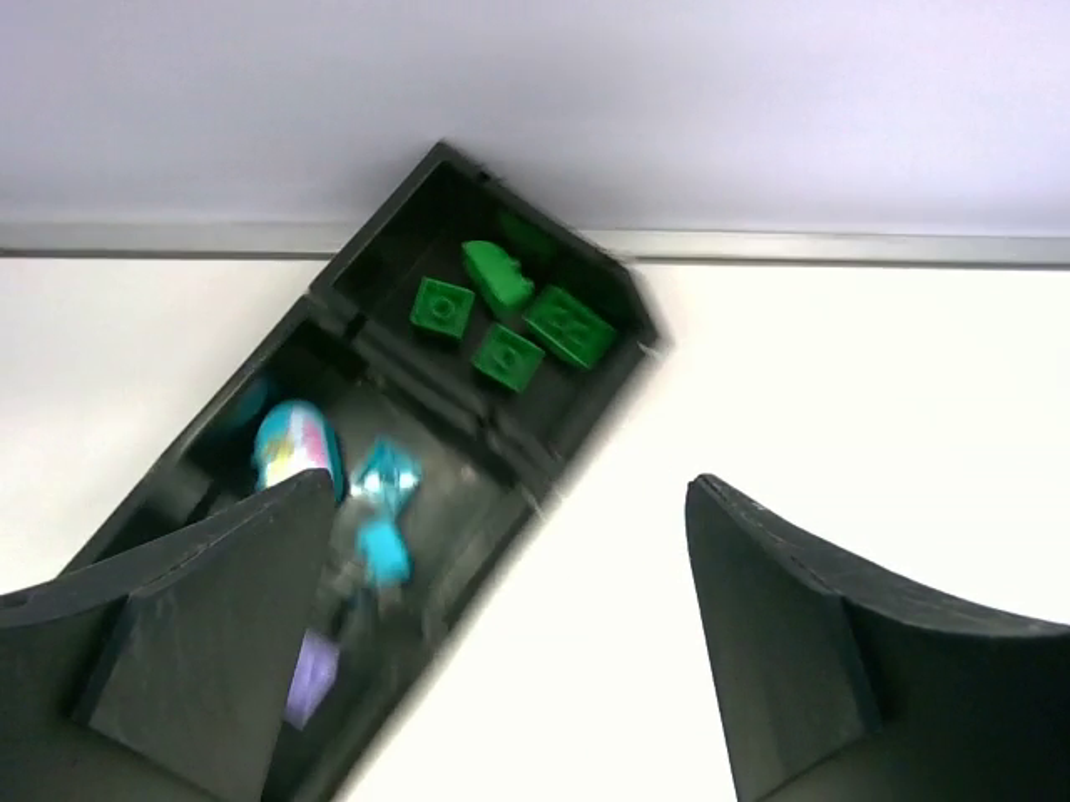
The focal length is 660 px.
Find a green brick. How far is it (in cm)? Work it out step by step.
Location: (507, 358)
Opposite edges: (481, 343), (534, 372)
Apparent span = sqrt((534 - 481)^2 + (372 - 343)^2) = 60 px
True span: about 3.8 cm
Distance from the camera = focal length * true span / apparent span = 660 * 3.8 / 60 = 41.8 cm
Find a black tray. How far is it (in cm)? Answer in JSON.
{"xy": [492, 446], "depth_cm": 35.0}
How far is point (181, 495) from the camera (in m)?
0.34
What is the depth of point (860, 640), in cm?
7.0
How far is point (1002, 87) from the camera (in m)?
0.34
